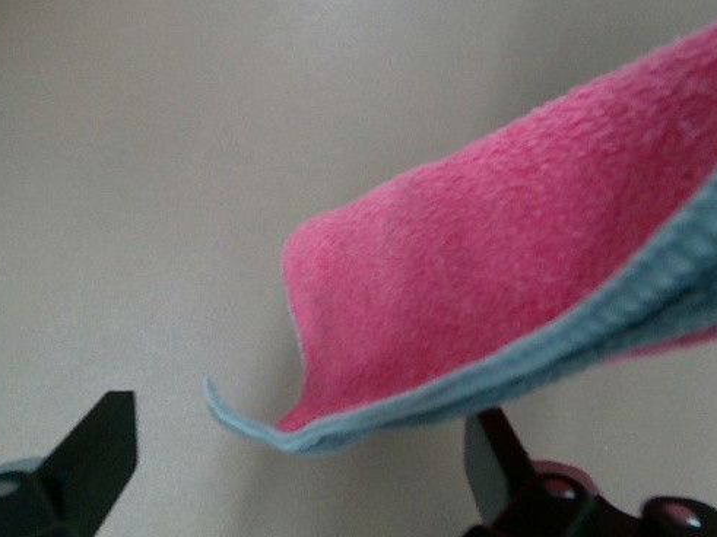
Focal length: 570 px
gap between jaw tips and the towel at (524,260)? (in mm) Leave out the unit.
76
